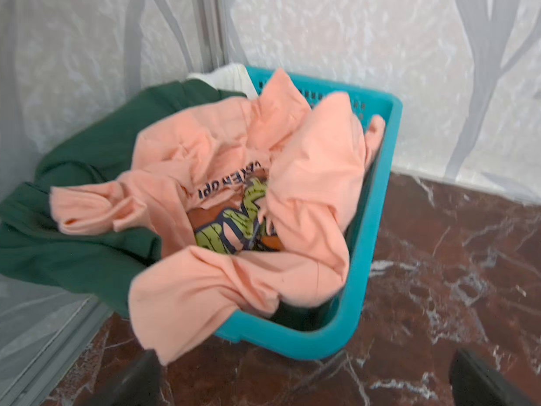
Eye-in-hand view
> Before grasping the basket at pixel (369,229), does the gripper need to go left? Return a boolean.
false
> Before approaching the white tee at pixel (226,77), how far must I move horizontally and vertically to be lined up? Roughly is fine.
left by 11 cm, up by 5 cm
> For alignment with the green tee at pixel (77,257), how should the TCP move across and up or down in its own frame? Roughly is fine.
left by 15 cm, down by 3 cm
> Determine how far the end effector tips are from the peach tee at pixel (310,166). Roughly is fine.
17 cm
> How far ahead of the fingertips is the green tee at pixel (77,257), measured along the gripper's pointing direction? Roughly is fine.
10 cm
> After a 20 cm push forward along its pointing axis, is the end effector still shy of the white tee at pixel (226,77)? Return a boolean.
true
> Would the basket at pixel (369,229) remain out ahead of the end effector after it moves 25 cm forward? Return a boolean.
false
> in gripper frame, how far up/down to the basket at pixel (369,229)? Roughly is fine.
down by 3 cm
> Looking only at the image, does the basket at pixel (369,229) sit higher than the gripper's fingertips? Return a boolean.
true
